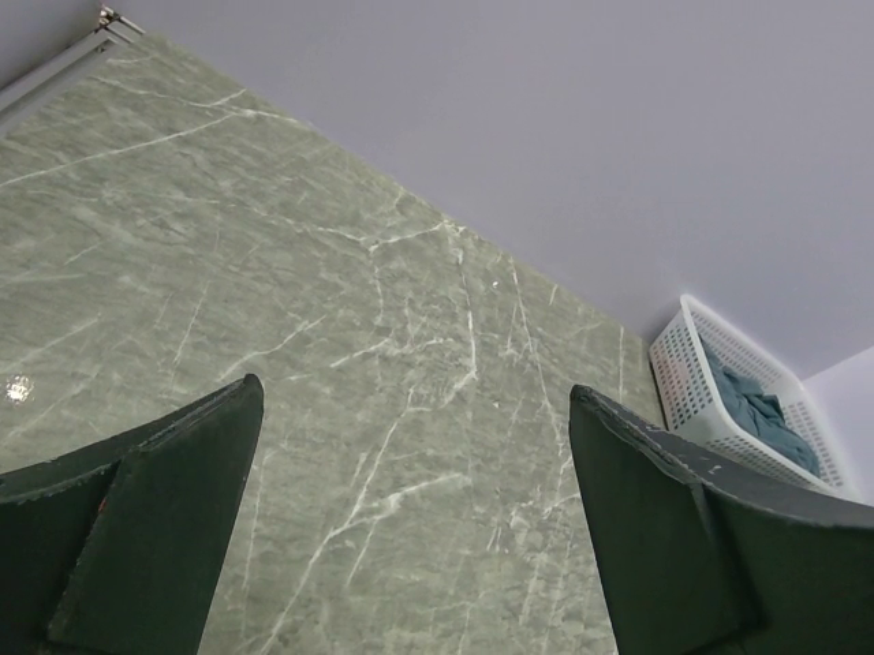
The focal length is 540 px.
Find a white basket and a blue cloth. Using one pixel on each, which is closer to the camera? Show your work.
White basket: pixel (697, 415), depth: about 71.8 cm
Blue cloth: pixel (754, 410), depth: about 83.8 cm
Compare the depths: 71.8 < 83.8
Closer to the camera: white basket
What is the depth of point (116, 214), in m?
0.440
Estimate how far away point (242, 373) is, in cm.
42.6
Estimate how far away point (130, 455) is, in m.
0.090
